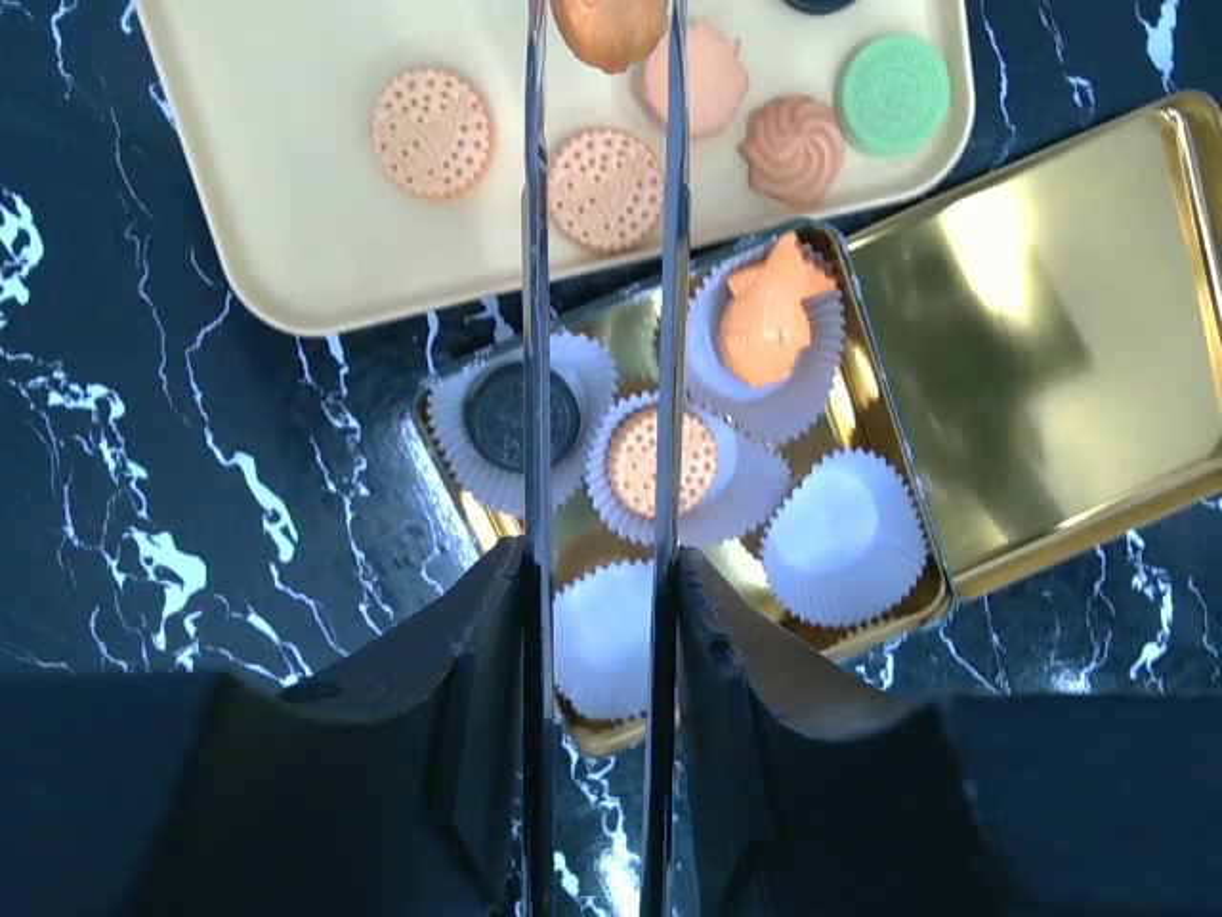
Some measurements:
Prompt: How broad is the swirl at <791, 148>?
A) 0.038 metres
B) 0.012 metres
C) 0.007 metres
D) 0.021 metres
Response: A) 0.038 metres

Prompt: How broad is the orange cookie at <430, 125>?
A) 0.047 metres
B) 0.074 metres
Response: A) 0.047 metres

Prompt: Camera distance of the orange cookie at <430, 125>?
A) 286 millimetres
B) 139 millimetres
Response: A) 286 millimetres

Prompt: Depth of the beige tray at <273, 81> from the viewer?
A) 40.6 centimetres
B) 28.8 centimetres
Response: B) 28.8 centimetres

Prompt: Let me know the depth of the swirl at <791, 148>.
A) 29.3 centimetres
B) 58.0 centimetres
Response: A) 29.3 centimetres

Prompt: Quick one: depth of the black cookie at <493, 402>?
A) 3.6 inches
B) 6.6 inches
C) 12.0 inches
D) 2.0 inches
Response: C) 12.0 inches

